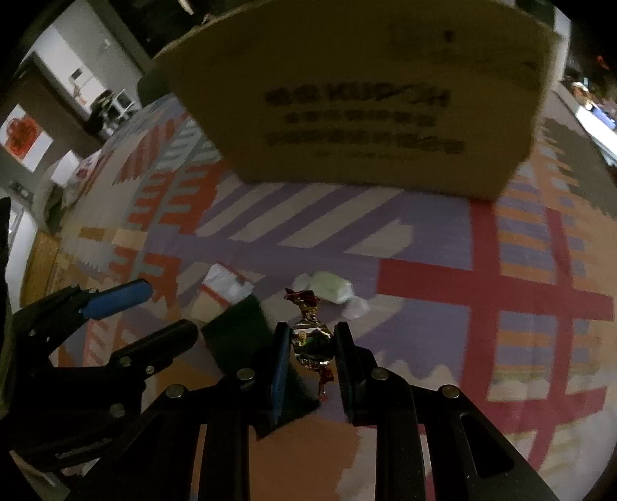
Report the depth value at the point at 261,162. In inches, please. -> 7 inches
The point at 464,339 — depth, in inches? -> 5 inches
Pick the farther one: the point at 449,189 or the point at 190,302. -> The point at 190,302
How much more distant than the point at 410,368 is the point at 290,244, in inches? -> 2 inches
